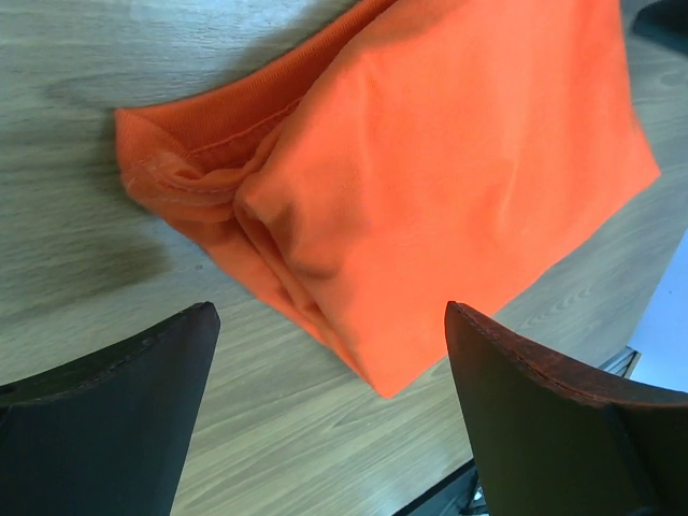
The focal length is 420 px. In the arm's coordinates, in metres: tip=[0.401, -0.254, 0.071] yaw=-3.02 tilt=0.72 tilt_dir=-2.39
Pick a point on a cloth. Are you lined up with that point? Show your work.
Cloth: at (428, 153)
Where the gripper would land if lowered vertically: (306, 290)
Offset right in the image ~ 0.051 m
Offset up in the image ~ 0.046 m
Image right, in the arm's axes = (cos(yaw), sin(yaw)) = (cos(-3.02), sin(-3.02)) = (-0.993, -0.121)
Image up, in the arm's axes = (-sin(yaw), cos(yaw)) = (0.121, -0.993)
Move = offset right * image right + offset up * image up = 0.051 * (-0.993, -0.121) + 0.046 * (0.121, -0.993) = (-0.045, -0.052) m
New position = tip + move = (0.401, -0.254) + (-0.045, -0.052) = (0.356, -0.306) m
Distance to move = sqrt((-0.045)**2 + (-0.052)**2) = 0.069 m
Lined up (within 0.02 m)? 0.069 >= 0.02, so no
